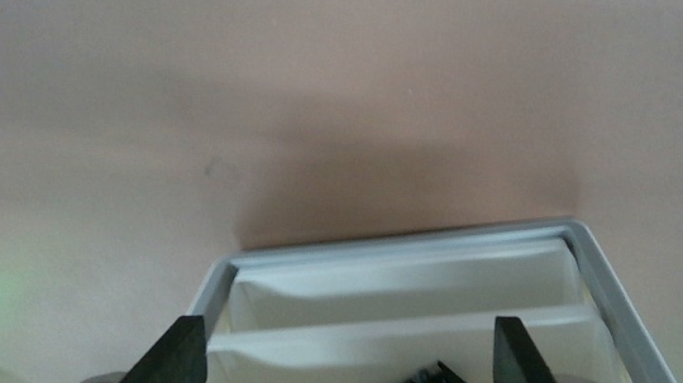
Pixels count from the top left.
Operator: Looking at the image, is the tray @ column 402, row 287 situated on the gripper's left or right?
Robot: Right.
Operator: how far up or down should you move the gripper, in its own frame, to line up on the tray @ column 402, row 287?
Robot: Down by 5.4 cm.
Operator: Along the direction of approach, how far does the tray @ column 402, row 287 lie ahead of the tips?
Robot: 20.8 cm.
